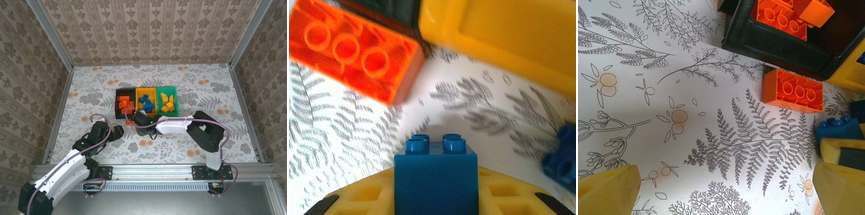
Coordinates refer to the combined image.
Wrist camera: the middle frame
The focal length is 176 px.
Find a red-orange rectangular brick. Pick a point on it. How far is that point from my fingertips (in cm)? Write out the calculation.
Where the fingertips would meet: at (436, 174), depth ≈ 9.3 cm
Red-orange rectangular brick: at (356, 58), depth ≈ 8.2 cm
Ahead = object depth - fingertip depth = 8.2 - 9.3 = -1.1 cm
Right of the fingertips ≈ -3.8 cm
Down from the fingertips ≈ -5.9 cm
Straight-line distance = sqrt(ahead^2 + right^2 + down^2) = sqrt((-1.1)^2 + (-3.8)^2 + (-5.9)^2) = 7.1 cm
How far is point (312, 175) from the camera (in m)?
0.104
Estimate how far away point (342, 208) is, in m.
0.057
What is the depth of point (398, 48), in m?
0.081
